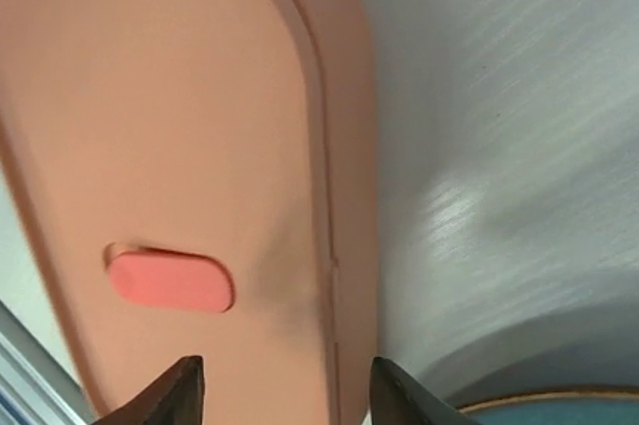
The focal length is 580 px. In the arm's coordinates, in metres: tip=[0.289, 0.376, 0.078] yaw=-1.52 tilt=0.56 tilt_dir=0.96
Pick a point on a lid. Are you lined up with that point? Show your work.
Lid: at (167, 194)
Going straight down, the gripper lands at: (313, 330)
Error right in the image ≈ -0.043 m
Error up in the image ≈ 0.034 m
Image right, in the arm's axes = (cos(yaw), sin(yaw)) = (cos(-1.52), sin(-1.52)) = (0.051, -0.999)
Image up, in the arm's axes = (-sin(yaw), cos(yaw)) = (0.999, 0.051)
Move = error right × image right + error up × image up = -0.043 × (0.051, -0.999) + 0.034 × (0.999, 0.051) = (0.032, 0.045) m
Target = tip + move = (0.289, 0.376) + (0.032, 0.045) = (0.321, 0.421) m
Distance to move = √(0.032² + 0.045²) = 0.055 m
Lined up (within 0.02 m)? 0.055 ≥ 0.02, so no
